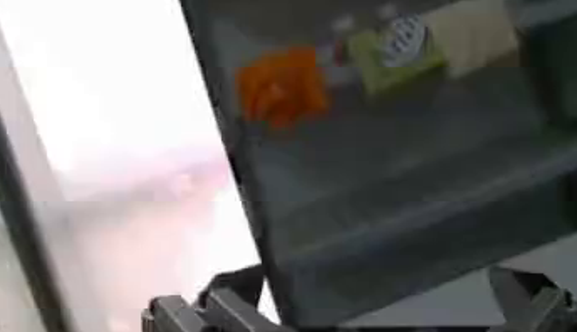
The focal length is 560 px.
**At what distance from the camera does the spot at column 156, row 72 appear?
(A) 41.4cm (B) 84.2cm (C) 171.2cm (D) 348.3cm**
C

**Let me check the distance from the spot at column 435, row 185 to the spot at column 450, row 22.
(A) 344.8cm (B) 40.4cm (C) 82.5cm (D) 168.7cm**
B

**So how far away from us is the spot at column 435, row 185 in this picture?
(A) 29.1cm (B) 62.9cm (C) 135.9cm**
C

